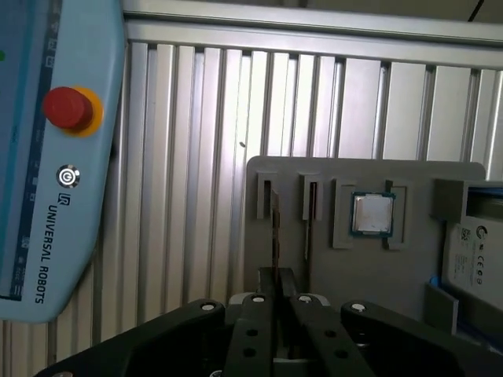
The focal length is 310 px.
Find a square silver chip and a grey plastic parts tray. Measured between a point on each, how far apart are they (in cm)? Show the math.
Square silver chip: at (372, 208), depth ≈ 25.3 cm
Grey plastic parts tray: at (385, 271), depth ≈ 26.9 cm
Gap across the image ≈ 5.8 cm
Depth gap = 26.9 − 25.3 = 1.6 cm
Distance = √(gap across the image² + depth gap²) = √(5.8² + 1.6²) = 6.0 cm
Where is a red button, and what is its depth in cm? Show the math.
Position in the image: (67, 107)
Opposite edges: (66, 129), (69, 88)
Size in pixels = √((69 − 66)² + (129 − 88)²) = 41 px
Real size ≈ 2.8 cm
Depth = focal length × real size / size in pixels = 310 × 2.8 / 41 = 21.2 cm
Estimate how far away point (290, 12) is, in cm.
25.6
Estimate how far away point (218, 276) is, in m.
0.276
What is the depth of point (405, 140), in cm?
26.8
